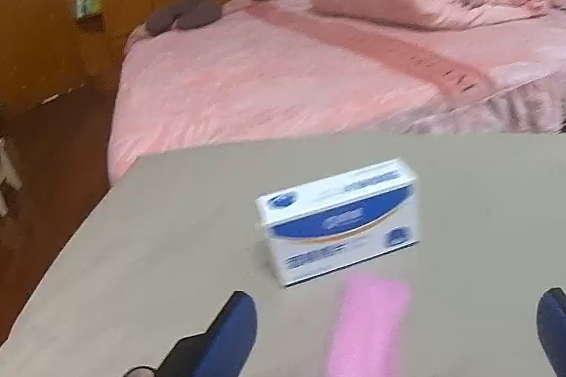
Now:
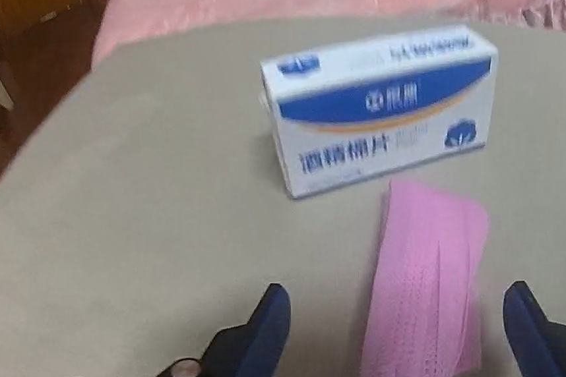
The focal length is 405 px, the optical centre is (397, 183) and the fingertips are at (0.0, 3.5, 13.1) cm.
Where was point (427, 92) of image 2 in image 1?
[368, 213]
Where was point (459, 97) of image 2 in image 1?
[391, 214]
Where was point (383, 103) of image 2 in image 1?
[338, 223]
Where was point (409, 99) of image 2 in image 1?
[356, 219]
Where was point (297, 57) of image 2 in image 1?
[282, 194]
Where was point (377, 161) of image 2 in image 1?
[338, 260]
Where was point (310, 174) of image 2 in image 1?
[294, 270]
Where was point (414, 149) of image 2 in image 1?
[363, 250]
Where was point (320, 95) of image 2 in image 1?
[296, 220]
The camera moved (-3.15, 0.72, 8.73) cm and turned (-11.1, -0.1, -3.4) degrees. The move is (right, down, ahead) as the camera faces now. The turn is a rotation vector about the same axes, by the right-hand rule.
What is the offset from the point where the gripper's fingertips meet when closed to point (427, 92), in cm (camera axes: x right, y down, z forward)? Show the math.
In image 1: (368, 213)
Lens distortion: small
Without the rotation = (368, 213) rotated by (11.1, 0.1, 3.4) degrees = (369, 133)
Parallax in x = 369 - 427 = -58 px
Pixels from centre = 369 - 397 = -28 px
Depth = (focal length * move right - pixels from centre * move ahead) / parallax = (405 * (-3.15) - (-28) * 8.73) / (-58) = (-1275.75 - (-244.44)) / (-58) = -1031.31 / (-58) = 17.8 cm
Right of the camera = (x - centre x) * depth / focal length = (427 - 397) * 17.8 / 405 = 1.3 cm
Down from the camera = (y - centre y) * depth / focal length = (92 - 183) * 17.8 / 405 = -4.0 cm
Offset = (right, down, depth) - fingertips = (1.3, -4.0, 17.8) - (0.0, 3.5, 13.1) = (1.3, -7.5, 4.7) cm
Would closing now pinch that exact spot? no
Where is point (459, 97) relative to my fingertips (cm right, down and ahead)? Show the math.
In image 1: (391, 214)
Lens distortion: small
Without the rotation = (391, 214) rotated by (11.1, 0.1, 3.4) degrees = (392, 135)
Parallax in x = 392 - 459 = -67 px
Pixels from centre = 392 - 397 = -5 px
Depth = (focal length * move right - pixels from centre * move ahead) / parallax = (405 * (-3.15) - (-5) * 8.73) / (-67) = (-1275.75 - (-43.65)) / (-67) = -1232.1 / (-67) = 18.4 cm
Right of the camera = (x - centre x) * depth / focal length = (459 - 397) * 18.4 / 405 = 2.8 cm
Down from the camera = (y - centre y) * depth / focal length = (97 - 183) * 18.4 / 405 = -3.9 cm
Offset = (right, down, depth) - fingertips = (2.8, -3.9, 18.4) - (0.0, 3.5, 13.1) = (2.8, -7.4, 5.3) cm
Would closing now pinch that exact spot? no
